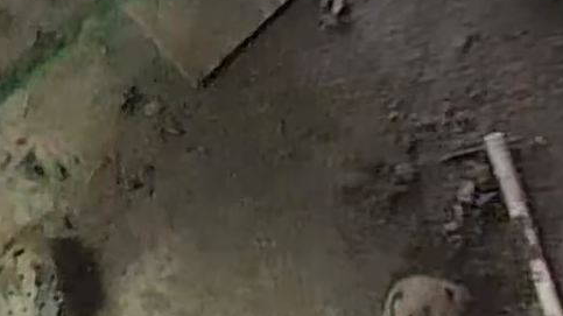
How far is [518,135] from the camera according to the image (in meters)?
1.093

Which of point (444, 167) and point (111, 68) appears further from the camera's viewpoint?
point (444, 167)

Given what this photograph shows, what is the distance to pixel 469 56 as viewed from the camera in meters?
1.067

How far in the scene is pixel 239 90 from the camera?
1009 millimetres

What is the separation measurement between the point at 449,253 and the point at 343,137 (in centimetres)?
21.7

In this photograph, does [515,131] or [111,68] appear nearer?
[111,68]

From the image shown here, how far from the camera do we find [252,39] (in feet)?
3.286

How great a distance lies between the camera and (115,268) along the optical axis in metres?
1.005

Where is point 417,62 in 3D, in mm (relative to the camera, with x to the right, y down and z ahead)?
(179, -128, 1053)

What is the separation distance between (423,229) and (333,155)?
0.161 meters

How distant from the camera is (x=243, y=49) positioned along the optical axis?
0.999 meters

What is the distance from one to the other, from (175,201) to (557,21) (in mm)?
570

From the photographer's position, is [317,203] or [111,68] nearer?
[111,68]

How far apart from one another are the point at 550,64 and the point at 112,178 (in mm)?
618

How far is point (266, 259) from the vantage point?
1.053m

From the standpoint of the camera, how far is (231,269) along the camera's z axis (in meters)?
1.036

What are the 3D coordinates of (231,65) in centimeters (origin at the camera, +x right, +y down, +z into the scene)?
(-6.8, -12.2, 99.8)

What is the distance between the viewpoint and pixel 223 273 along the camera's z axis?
3.384 feet

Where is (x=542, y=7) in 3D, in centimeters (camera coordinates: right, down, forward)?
(34.3, -20.1, 107.9)

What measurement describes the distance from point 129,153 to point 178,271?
173 mm

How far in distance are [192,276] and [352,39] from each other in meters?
0.386
